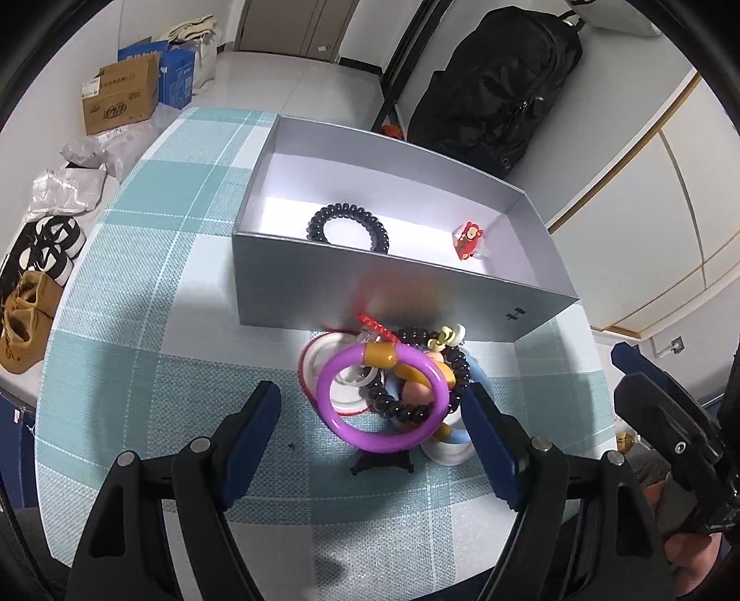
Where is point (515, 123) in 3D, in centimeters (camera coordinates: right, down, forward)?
(24.0, -31.4, 34.3)

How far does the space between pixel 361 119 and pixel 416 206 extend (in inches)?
51.69

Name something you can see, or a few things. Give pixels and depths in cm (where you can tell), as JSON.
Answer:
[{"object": "black spiral bracelet", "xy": [347, 227]}, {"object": "red-and-white ring", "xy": [307, 364]}, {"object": "black bead bracelet", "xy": [457, 370]}, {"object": "small red charm", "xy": [467, 239], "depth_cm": 20.2}, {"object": "purple bangle", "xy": [342, 430]}, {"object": "grey box", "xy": [323, 287], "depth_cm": 10.7}]

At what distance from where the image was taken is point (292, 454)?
11.0cm

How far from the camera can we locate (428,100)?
0.470m

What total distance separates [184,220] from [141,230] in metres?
0.029

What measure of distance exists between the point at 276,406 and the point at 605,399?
0.959 ft

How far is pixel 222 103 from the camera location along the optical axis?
89.3cm

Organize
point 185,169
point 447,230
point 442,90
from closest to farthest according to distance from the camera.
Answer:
point 185,169 → point 447,230 → point 442,90

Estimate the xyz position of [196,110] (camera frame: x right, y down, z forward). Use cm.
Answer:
(-17.6, -21.0, 19.4)

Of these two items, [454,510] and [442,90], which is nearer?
[454,510]

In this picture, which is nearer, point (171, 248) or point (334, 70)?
point (171, 248)

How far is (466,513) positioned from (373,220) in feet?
0.613

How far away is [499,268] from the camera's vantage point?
205 mm

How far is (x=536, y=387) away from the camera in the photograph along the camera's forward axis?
0.177 metres

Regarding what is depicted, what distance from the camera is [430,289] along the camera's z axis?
11.4cm

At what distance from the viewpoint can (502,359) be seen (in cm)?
17.7

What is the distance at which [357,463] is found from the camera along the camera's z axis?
117 millimetres
